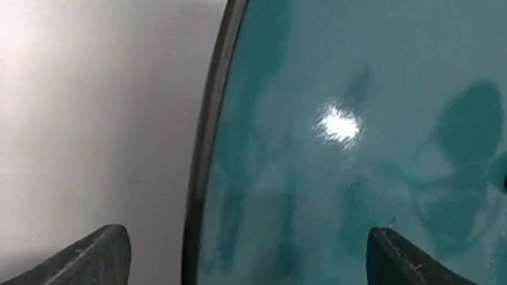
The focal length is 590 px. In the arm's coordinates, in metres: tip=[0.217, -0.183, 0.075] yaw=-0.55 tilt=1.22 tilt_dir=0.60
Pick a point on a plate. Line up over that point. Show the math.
Plate: pixel (400, 42)
Spot straight below the gripper: (248, 238)
Gap right in the image ≈ 0.040 m
Gap up in the image ≈ 0.059 m
Image right, in the arm's axes = (cos(yaw), sin(yaw)) = (cos(-0.55), sin(-0.55)) = (0.853, -0.523)
Image up, in the arm's axes = (-sin(yaw), cos(yaw)) = (0.523, 0.853)
Move = gap right × image right + gap up × image up = 0.040 × (0.853, -0.523) + 0.059 × (0.523, 0.853) = (0.065, 0.029) m
Goal = tip + move = (0.217, -0.183) + (0.065, 0.029) = (0.282, -0.154) m
Distance to move = √(0.065² + 0.029²) = 0.071 m
Already lined up (within 0.02 m)? 0.071 ≥ 0.02, so no
